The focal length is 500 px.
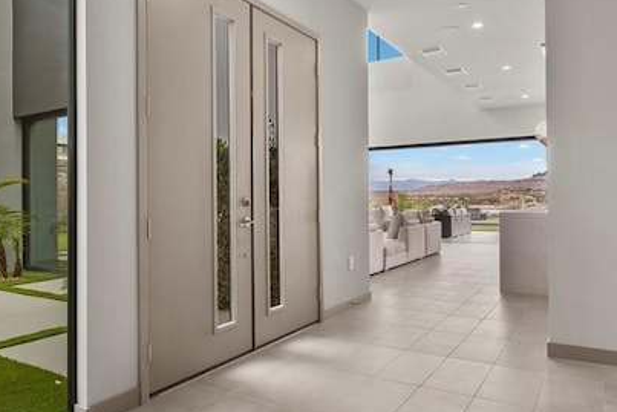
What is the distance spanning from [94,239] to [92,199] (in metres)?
0.20

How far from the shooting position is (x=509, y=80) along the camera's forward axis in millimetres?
8924

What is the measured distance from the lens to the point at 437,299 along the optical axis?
17.8ft

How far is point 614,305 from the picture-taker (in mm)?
3374

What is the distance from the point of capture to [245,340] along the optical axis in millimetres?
3598

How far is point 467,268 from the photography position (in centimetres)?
774

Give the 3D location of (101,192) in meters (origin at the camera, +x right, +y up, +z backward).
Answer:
(-1.06, 0.07, -2.53)

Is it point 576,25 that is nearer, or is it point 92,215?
point 92,215

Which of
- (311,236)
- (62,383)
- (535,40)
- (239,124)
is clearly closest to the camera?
(62,383)

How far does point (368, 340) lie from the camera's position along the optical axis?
12.8 ft

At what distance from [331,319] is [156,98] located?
262 cm

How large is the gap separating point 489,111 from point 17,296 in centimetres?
1056

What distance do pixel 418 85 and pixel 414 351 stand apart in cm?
942

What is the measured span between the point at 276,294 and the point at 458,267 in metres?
4.75

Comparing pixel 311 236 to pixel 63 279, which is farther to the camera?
pixel 311 236

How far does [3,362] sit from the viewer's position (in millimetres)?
3332

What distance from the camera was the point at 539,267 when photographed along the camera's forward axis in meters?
5.61

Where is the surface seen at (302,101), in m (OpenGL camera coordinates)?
(-0.06, 0.90, -4.29)

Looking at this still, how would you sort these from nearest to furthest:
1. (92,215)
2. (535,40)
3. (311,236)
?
1. (92,215)
2. (311,236)
3. (535,40)

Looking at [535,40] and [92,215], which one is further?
[535,40]

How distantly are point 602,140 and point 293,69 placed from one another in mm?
2340

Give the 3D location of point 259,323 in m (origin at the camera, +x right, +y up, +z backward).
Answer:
(-0.37, -0.87, -3.74)

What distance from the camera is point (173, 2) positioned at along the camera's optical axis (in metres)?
2.97
